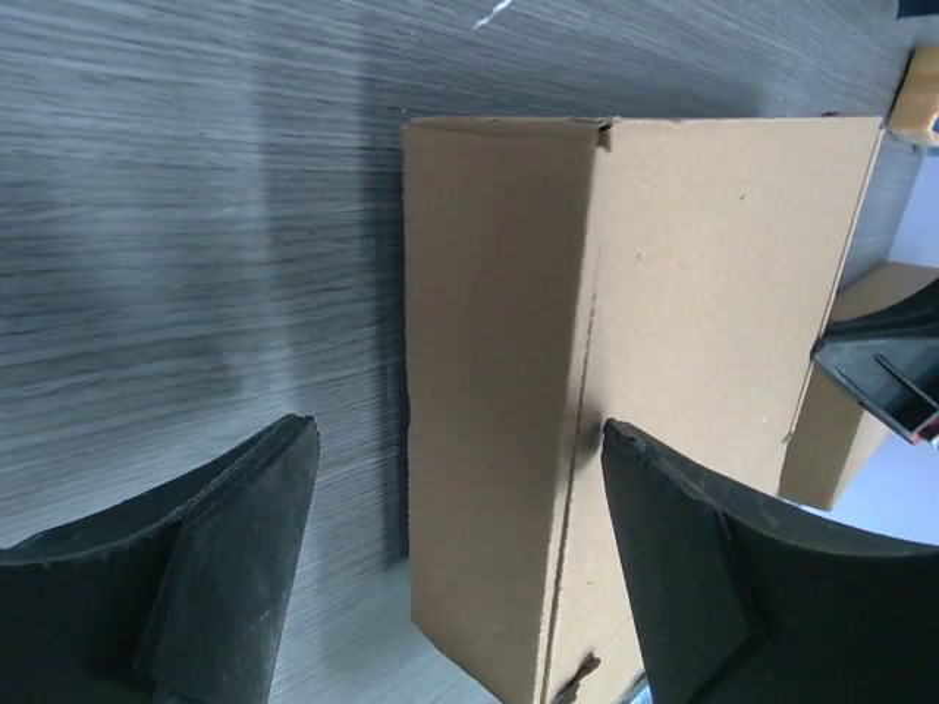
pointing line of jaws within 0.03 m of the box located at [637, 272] no
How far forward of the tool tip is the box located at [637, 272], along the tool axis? 0.025 m
